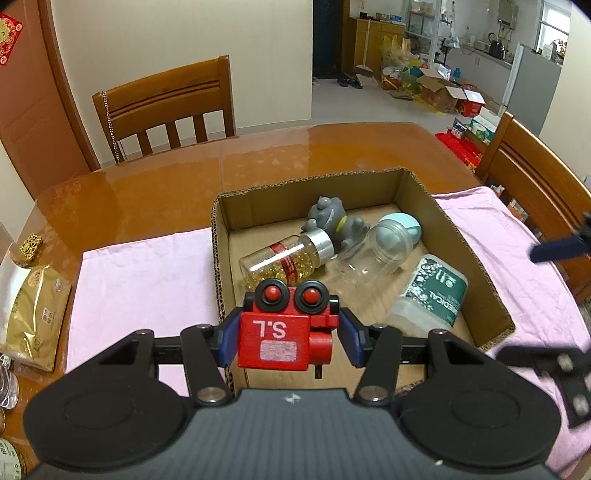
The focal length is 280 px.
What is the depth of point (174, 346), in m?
0.091
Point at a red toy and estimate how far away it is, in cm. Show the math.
Pixel: (286, 325)
Edges: (240, 318), (331, 331)
Size in the image = √((331 − 240)² + (331 − 318)²) = 92 px
Physical size ≈ 4.5 cm
Depth = focal length × physical size ÷ size in the image = 280 × 4.5 ÷ 92 = 13.7 cm
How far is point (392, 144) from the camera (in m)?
0.509
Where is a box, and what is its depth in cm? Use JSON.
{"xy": [442, 94], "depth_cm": 230.2}
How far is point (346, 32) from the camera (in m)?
2.739
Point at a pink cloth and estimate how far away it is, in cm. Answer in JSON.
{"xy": [508, 264], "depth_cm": 31.2}
